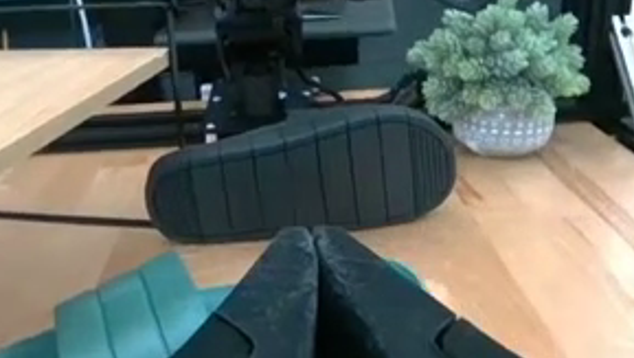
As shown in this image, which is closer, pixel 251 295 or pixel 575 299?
pixel 251 295

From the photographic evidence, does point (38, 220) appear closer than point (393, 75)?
Yes

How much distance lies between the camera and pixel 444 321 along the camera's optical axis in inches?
2.93

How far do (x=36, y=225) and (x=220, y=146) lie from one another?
0.642 ft

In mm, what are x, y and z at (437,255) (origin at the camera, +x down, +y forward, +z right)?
(55, 532, 86)

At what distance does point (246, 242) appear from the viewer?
1.827 feet

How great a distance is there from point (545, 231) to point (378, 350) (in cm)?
51.9

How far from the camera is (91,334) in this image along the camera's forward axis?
0.35 meters

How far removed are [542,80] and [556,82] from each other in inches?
0.48

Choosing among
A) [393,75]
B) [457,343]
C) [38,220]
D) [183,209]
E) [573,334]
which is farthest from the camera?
[393,75]

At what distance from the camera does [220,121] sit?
763 mm

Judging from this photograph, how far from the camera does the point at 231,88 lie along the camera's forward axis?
0.84m

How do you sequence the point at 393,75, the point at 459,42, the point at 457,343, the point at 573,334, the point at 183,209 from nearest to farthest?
the point at 457,343 < the point at 573,334 < the point at 183,209 < the point at 459,42 < the point at 393,75

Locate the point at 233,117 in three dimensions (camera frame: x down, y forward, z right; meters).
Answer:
(-0.068, 0.770, -0.093)

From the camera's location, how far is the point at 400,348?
6.9 centimetres

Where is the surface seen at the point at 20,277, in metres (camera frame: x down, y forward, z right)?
(0.074, 0.513, -0.221)

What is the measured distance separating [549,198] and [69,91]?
40.6cm

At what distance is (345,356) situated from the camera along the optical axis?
0.269 feet

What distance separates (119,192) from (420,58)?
1.033 ft

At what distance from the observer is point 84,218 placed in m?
0.60

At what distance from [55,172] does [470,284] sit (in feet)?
1.44

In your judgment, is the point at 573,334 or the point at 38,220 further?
the point at 38,220

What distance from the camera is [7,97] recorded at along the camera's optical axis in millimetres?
400
